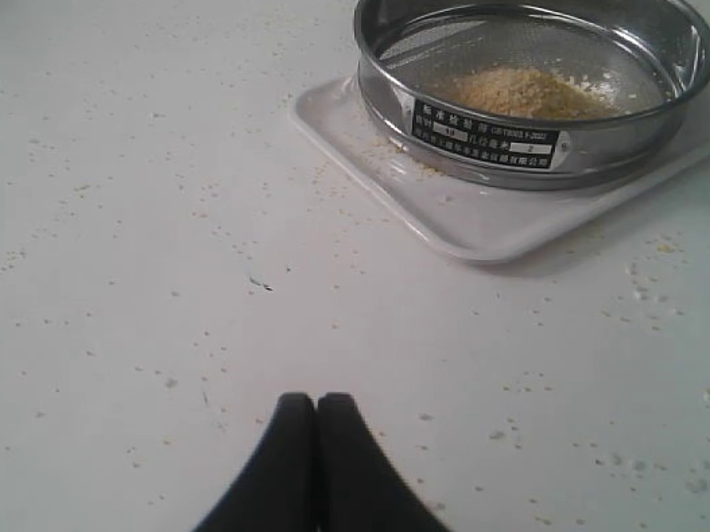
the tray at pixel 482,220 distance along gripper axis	23.0cm.
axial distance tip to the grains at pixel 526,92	28.5cm.
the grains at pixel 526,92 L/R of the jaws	Right.
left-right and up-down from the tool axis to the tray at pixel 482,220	Right 9.1cm / down 2.7cm.
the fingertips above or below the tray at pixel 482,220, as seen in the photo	Below.
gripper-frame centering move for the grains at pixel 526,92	Right 12.3cm / up 3.1cm.
